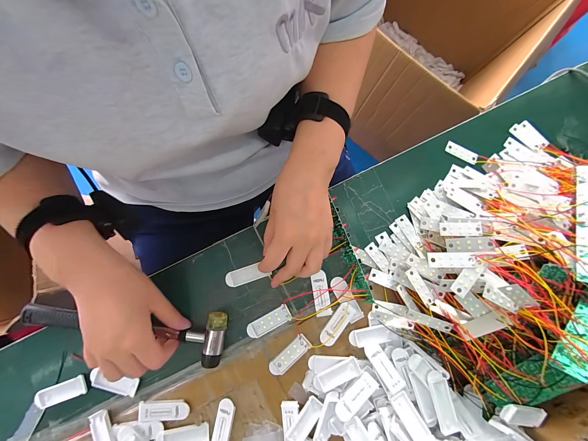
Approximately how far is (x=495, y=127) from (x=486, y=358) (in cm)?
31.8

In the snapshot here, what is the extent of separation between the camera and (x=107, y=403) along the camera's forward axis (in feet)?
0.987

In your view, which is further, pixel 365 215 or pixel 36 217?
pixel 365 215

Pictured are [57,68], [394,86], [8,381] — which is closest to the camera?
[57,68]

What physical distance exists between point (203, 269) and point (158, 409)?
168 mm

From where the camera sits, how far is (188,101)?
197 mm

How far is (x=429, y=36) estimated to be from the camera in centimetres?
121.4

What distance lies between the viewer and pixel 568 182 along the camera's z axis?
0.315 m

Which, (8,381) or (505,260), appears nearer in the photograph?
(505,260)

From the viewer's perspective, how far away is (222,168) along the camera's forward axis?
0.346m

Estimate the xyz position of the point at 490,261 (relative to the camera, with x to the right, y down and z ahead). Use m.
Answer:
(0.205, 0.043, 0.262)

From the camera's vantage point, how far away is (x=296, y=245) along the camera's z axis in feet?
0.876

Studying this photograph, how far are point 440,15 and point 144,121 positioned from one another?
1.513 meters

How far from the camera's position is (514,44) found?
2.897ft

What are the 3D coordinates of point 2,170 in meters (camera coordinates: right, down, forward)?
(-0.283, -0.049, 0.244)

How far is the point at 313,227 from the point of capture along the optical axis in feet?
0.869

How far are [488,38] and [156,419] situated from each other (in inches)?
59.06

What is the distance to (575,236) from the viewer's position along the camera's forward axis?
0.271m

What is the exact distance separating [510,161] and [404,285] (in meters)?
0.232

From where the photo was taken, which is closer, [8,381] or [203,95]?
[203,95]

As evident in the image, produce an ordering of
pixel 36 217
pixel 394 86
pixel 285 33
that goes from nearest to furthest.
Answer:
1. pixel 285 33
2. pixel 36 217
3. pixel 394 86

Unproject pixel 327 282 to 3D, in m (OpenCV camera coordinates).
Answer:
(0.043, 0.080, 0.325)

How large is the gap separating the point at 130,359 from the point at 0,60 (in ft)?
0.841
